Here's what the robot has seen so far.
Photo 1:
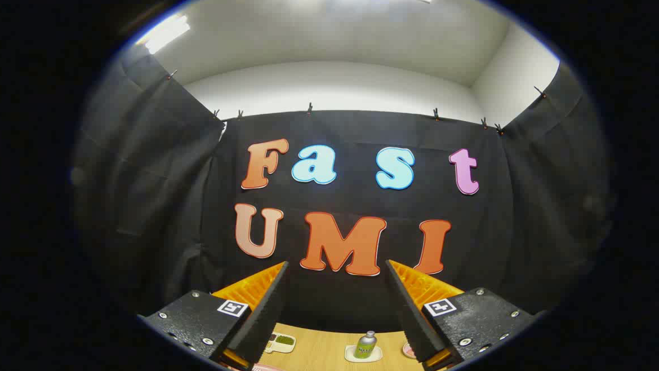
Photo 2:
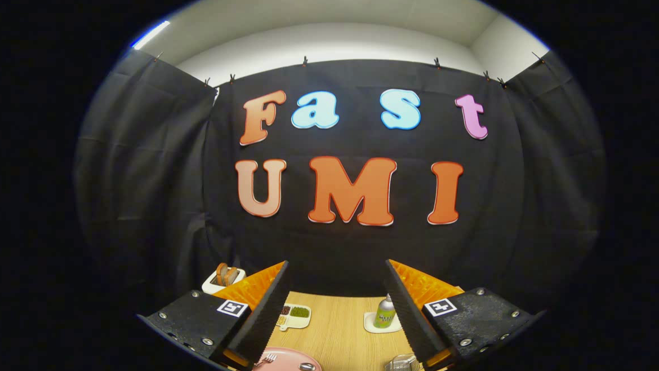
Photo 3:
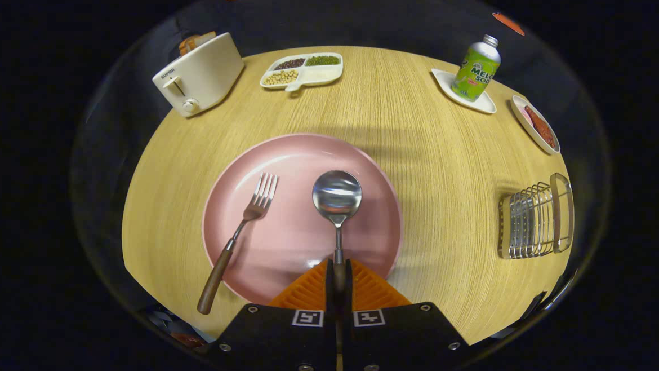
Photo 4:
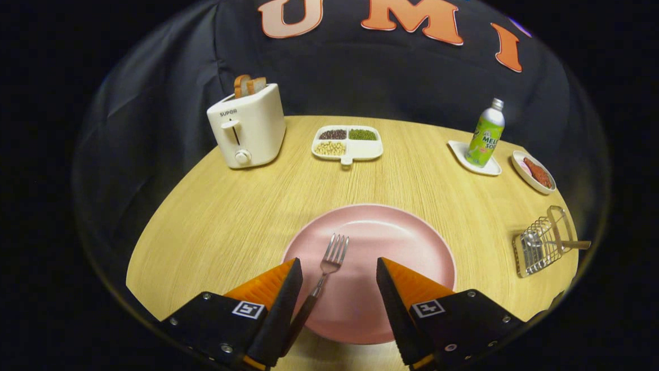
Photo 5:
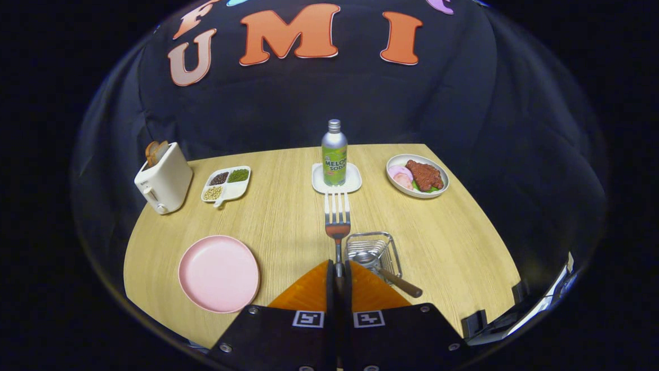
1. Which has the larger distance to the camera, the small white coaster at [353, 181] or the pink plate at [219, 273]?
the small white coaster
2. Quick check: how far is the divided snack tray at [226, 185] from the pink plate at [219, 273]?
30.8 cm
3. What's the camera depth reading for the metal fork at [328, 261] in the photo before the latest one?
21.3 cm
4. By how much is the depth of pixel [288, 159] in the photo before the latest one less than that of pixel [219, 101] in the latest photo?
17.6 cm
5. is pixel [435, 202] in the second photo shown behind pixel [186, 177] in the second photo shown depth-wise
no
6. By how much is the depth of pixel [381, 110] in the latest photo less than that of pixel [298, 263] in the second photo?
14.5 cm
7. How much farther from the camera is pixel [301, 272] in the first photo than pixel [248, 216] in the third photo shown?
57.0 cm
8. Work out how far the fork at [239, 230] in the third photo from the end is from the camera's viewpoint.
17.4 cm
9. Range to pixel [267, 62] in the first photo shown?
177.2 cm
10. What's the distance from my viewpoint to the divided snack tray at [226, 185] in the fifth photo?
50.6 cm
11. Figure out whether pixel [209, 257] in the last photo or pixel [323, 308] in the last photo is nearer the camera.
pixel [323, 308] in the last photo
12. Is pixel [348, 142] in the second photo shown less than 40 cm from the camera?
no
